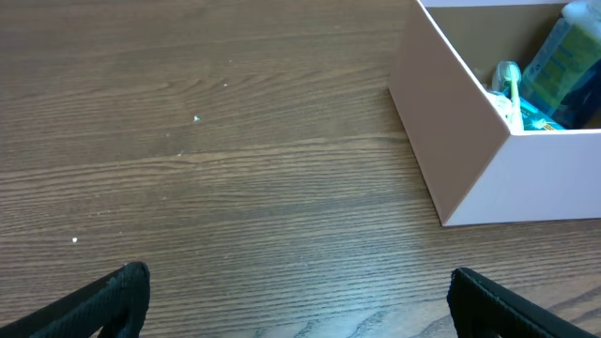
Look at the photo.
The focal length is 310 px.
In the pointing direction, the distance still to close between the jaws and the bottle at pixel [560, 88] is 21.4 cm.
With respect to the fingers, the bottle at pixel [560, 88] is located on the right.
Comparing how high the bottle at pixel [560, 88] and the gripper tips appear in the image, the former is higher.
